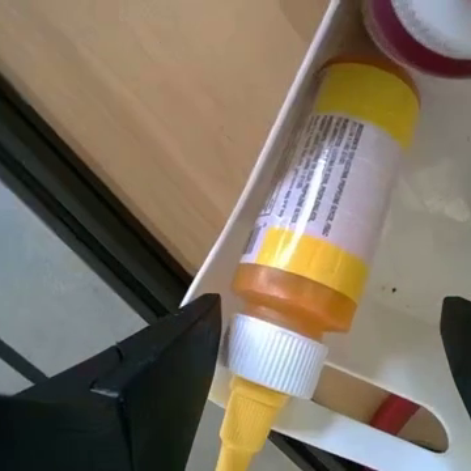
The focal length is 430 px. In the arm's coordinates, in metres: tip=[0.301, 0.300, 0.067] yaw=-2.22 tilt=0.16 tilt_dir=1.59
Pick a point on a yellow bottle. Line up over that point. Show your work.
Yellow bottle: at (310, 246)
Spot straight below the gripper: (329, 313)
Gap right in the picture ≈ -0.005 m
Gap up in the picture ≈ 0.020 m
Picture right, in the arm's axes = (cos(yaw), sin(yaw)) = (cos(-2.22), sin(-2.22)) = (-0.605, -0.797)
Picture up, in the arm's axes = (-sin(yaw), cos(yaw)) = (0.797, -0.605)
Move = gap right · picture right + gap up · picture up = -0.005 · (-0.605, -0.797) + 0.020 · (0.797, -0.605) = (0.019, -0.008) m
Goal = tip + move = (0.301, 0.300) + (0.019, -0.008) = (0.320, 0.292) m
Distance to move = √(0.019² + (-0.008)²) = 0.021 m
Lined up already (within 0.02 m)? 0.021 ≥ 0.02, so no
